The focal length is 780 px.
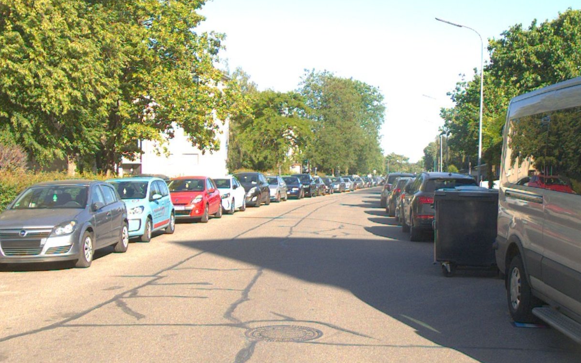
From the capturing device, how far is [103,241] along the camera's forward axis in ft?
47.0

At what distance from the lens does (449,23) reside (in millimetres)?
38789

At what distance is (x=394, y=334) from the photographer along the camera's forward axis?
761 centimetres

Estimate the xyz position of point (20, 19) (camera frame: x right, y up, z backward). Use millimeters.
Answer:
(-11316, 6449, -32482)

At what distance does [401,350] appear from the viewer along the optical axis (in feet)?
23.1

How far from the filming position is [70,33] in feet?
109

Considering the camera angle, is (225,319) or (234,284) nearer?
(225,319)

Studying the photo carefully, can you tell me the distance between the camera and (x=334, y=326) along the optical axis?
8032mm

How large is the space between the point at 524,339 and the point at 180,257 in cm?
862

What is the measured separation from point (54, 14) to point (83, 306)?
2645cm

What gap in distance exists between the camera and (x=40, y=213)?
13.4m

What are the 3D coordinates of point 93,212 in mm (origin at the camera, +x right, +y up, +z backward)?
(-3528, -518, -13897)

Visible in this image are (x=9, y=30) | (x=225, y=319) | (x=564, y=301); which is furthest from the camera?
(x=9, y=30)

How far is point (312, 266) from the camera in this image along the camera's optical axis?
1324cm

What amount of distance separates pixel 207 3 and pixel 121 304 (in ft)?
130

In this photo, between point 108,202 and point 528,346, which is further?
point 108,202

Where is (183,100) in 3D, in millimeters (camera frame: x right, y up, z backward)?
(-6334, 4547, -45669)

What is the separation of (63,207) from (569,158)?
31.1 ft

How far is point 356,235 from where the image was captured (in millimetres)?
20490

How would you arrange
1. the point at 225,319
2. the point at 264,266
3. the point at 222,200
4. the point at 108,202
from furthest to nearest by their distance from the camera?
the point at 222,200 > the point at 108,202 > the point at 264,266 > the point at 225,319

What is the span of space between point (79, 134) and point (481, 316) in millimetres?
31778

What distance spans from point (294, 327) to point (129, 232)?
8.87 meters
